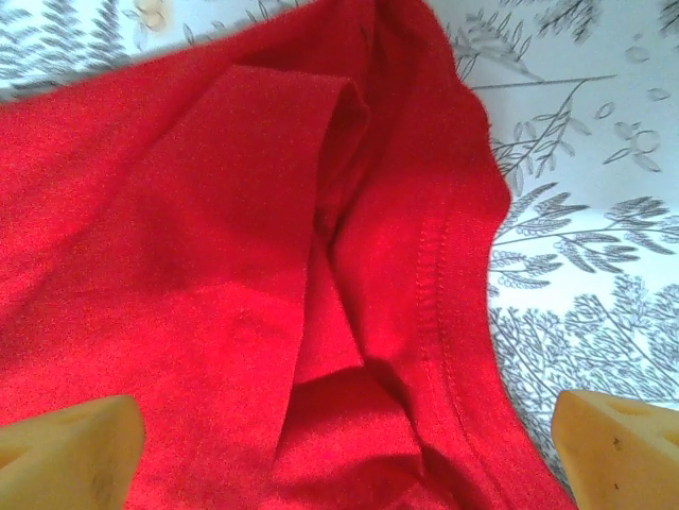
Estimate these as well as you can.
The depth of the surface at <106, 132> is 13.9 centimeters.
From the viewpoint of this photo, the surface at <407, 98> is 14.1 centimeters away.
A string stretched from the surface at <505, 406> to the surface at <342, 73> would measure 13.1 centimeters.
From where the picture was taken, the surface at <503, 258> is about 14.8 centimeters away.
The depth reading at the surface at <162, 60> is 14.3 centimeters.
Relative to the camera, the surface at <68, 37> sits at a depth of 14.7 centimeters.
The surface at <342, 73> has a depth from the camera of 14.0 centimeters.
